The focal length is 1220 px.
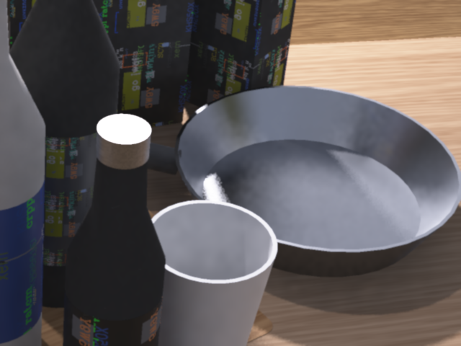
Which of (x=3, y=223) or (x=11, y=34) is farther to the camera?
(x=11, y=34)

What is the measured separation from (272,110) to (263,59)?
4.7 centimetres

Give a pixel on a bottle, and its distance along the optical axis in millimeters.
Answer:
[116,248], 701 millimeters

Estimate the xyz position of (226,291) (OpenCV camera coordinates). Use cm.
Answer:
(-0.3, 7.6, 78.1)

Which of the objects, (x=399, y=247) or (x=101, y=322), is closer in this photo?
(x=101, y=322)

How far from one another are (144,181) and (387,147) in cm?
44.0

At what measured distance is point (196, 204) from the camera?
2.762 feet

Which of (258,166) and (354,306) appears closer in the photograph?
(354,306)

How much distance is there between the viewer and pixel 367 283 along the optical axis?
3.139 feet

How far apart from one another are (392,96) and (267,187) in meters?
0.218

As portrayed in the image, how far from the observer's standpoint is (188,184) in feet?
3.160

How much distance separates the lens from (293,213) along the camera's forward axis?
1016 mm

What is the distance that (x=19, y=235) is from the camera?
2.494ft

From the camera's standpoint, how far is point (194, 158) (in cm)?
103.2

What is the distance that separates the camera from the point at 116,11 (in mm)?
1021

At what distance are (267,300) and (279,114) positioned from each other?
9.10 inches

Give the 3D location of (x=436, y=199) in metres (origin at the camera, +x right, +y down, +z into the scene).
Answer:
(0.173, 0.022, 1.023)

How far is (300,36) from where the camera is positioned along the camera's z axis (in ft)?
9.262
